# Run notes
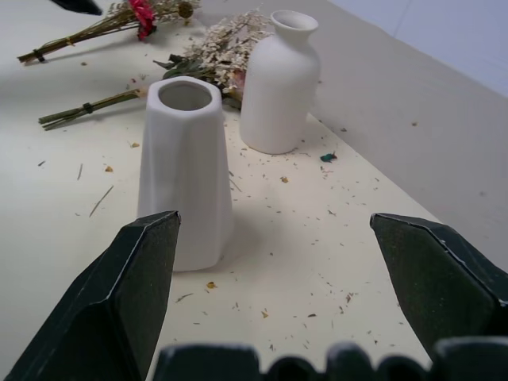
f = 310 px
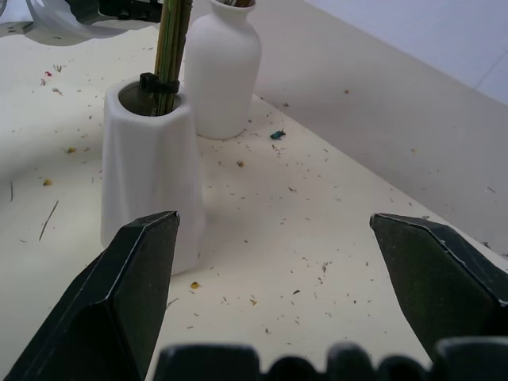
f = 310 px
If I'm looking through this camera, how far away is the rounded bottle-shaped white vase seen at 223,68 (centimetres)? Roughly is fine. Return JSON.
{"result_cm": 29}

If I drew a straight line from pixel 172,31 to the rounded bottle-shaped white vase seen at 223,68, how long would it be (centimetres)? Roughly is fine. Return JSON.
{"result_cm": 16}

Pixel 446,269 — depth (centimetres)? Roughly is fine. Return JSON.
{"result_cm": 7}

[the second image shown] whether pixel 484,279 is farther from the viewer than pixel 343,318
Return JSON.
{"result": false}

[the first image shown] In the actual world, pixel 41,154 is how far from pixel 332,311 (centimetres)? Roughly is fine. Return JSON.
{"result_cm": 32}

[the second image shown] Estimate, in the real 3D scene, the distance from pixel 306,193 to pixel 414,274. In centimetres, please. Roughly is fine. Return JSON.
{"result_cm": 26}

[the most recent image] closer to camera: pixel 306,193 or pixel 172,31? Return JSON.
{"result": "pixel 172,31"}

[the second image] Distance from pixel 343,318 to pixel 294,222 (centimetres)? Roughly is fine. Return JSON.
{"result_cm": 10}

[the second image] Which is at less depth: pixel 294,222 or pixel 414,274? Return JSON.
{"result": "pixel 414,274"}

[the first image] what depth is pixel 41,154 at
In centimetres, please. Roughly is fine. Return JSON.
{"result_cm": 32}

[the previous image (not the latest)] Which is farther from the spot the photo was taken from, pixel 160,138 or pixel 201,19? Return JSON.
{"result": "pixel 201,19"}

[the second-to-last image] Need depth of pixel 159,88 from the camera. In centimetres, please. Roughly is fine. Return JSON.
{"result_cm": 17}

